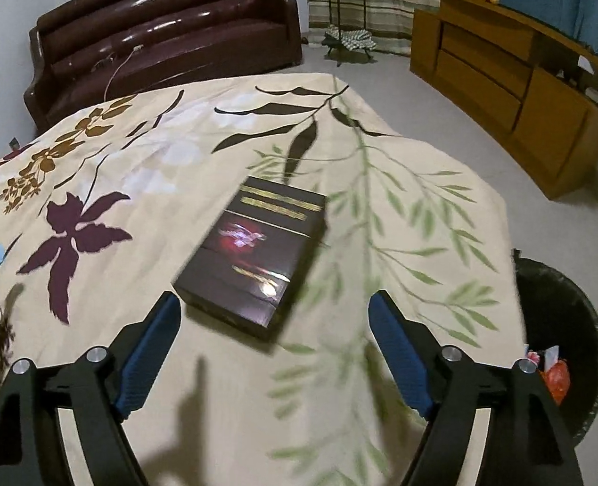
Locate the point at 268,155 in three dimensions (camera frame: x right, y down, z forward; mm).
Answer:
(-24, -71, 227)

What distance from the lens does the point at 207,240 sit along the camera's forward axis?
15.5 centimetres

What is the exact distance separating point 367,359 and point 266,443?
0.063 m

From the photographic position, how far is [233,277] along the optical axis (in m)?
0.140

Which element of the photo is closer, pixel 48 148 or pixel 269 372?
pixel 269 372

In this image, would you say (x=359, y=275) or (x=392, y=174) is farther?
(x=392, y=174)

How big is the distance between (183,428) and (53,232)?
0.664 ft

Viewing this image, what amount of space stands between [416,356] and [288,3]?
2.053 meters

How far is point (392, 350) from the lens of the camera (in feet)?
0.307

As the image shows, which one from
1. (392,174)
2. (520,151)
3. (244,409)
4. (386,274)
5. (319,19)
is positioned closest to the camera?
(244,409)

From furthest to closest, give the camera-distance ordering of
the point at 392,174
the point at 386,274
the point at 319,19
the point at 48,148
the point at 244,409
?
1. the point at 319,19
2. the point at 48,148
3. the point at 392,174
4. the point at 386,274
5. the point at 244,409

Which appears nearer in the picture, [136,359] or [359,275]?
[136,359]

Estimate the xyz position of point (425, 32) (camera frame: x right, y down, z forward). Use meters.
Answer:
(0.829, -1.278, 1.340)

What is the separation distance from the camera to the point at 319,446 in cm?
11.0

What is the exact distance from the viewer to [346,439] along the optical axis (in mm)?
111

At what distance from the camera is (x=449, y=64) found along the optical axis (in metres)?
1.286

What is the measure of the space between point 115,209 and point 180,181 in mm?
60

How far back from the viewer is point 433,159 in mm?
218

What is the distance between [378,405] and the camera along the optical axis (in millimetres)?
119

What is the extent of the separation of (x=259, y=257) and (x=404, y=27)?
2.384m

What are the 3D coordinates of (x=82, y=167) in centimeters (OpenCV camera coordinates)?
(-22.9, -7.7, 23.9)

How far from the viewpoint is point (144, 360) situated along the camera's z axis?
75 millimetres

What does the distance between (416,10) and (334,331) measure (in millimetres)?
2041
